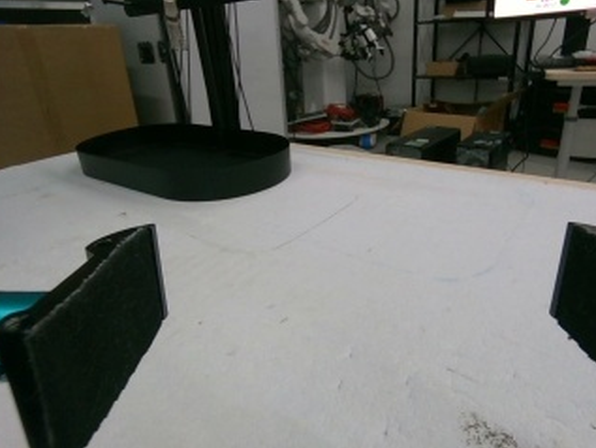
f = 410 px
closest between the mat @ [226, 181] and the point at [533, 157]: mat @ [226, 181]
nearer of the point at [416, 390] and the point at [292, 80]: point at [416, 390]
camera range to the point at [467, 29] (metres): 3.027
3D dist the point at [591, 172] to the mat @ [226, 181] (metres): 2.268
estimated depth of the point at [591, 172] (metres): 2.010
